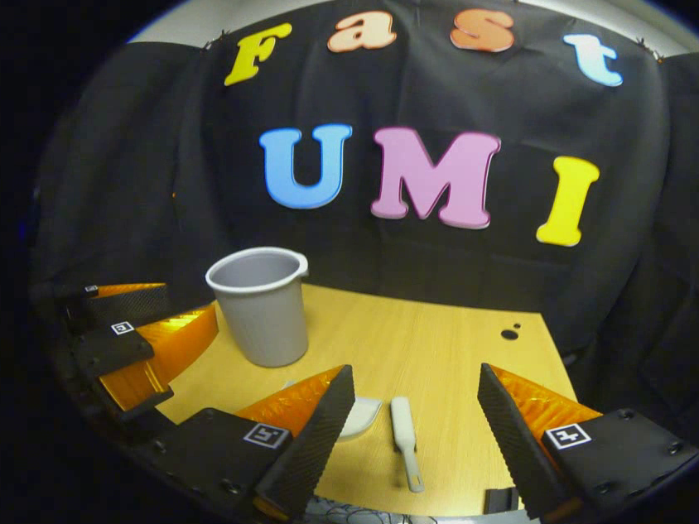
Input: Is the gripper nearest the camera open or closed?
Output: It is open.
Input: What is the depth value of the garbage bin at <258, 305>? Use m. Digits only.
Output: 0.470
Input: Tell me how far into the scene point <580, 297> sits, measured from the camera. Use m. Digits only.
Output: 0.610
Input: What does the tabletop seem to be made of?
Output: It seems to be made of light-coloured wood or a wood-look laminate.
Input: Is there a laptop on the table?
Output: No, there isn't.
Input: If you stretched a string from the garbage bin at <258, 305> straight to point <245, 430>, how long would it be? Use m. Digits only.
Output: 0.419
